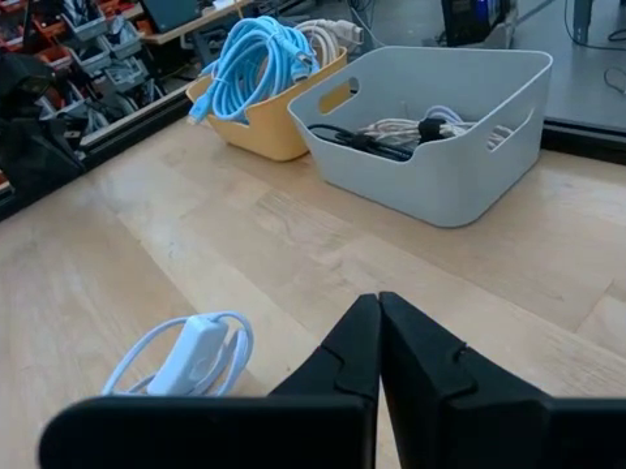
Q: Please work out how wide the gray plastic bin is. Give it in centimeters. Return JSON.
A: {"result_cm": 19.8}
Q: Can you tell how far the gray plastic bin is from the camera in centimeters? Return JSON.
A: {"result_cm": 28.3}
